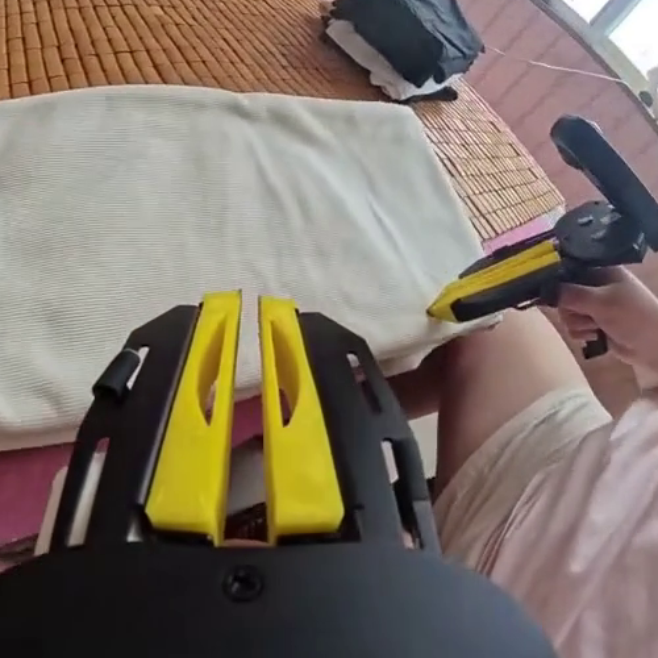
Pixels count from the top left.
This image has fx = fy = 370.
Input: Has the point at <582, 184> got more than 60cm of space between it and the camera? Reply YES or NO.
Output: YES
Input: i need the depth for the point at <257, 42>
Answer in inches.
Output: Roughly 20.6in.
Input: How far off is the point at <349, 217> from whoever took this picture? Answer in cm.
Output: That's 33.1cm.
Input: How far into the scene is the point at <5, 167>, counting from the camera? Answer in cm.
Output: About 18.5cm.
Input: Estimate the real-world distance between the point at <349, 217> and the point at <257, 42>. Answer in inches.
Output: 18.3in
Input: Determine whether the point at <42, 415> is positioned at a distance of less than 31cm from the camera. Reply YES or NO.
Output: YES
